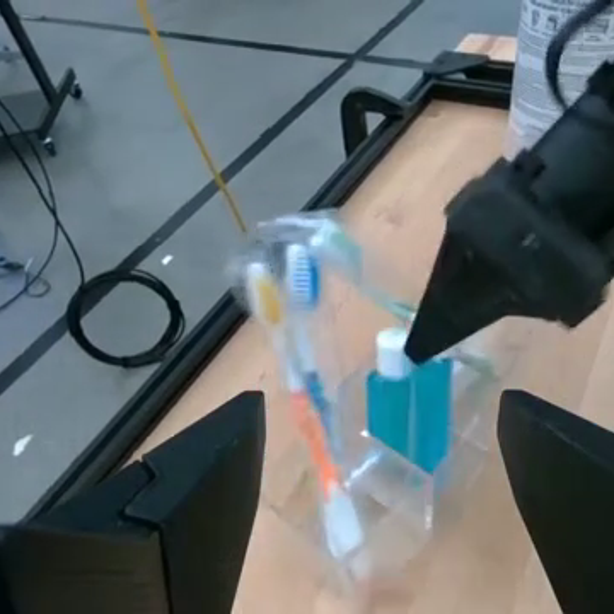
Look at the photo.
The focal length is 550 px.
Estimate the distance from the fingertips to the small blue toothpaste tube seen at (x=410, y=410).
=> About 18.2 centimeters.
